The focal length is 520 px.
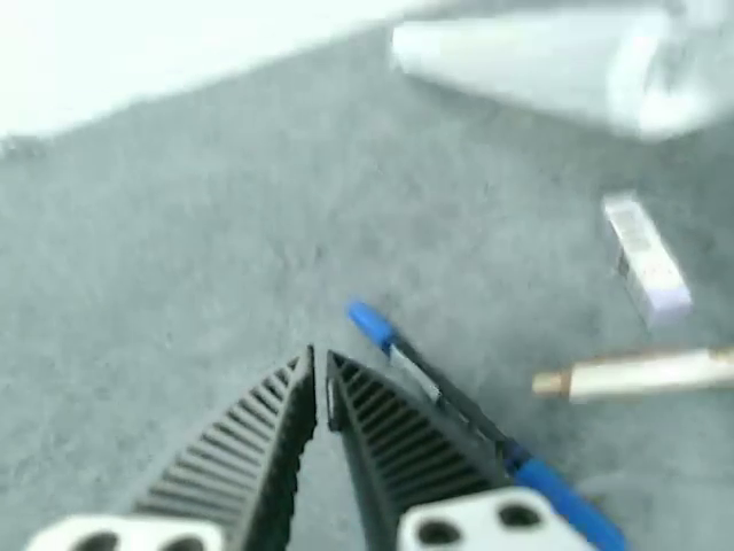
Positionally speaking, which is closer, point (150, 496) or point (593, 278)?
point (150, 496)

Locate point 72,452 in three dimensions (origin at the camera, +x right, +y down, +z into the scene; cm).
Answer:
(-13.7, 8.1, 24.3)

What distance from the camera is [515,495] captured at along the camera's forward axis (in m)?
0.08

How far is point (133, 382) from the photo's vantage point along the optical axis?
0.26 meters

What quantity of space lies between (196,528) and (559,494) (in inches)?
5.85

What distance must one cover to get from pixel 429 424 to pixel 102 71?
0.50 meters

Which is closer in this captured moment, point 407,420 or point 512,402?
point 407,420

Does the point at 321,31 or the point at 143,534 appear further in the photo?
the point at 321,31

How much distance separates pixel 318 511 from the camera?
0.675 ft

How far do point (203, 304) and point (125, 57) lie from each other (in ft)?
1.01

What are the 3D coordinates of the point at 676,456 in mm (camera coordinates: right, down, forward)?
(112, 64, 189)

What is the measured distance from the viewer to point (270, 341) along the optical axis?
0.26m

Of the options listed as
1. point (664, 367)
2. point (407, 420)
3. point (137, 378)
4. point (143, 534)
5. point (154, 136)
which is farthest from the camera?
point (154, 136)

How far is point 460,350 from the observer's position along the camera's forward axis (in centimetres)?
23.1

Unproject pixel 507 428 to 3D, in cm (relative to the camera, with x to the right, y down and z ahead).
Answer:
(5.6, 5.9, 20.7)

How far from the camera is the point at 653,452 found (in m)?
0.19

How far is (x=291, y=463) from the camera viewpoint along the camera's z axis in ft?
0.33

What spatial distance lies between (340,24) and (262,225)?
0.896 feet

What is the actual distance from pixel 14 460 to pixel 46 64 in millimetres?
361

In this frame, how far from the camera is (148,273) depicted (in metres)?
0.31

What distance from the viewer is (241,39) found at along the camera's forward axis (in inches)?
18.99

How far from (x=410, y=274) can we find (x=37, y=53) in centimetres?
40.2

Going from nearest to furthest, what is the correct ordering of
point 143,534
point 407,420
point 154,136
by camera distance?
point 143,534 → point 407,420 → point 154,136
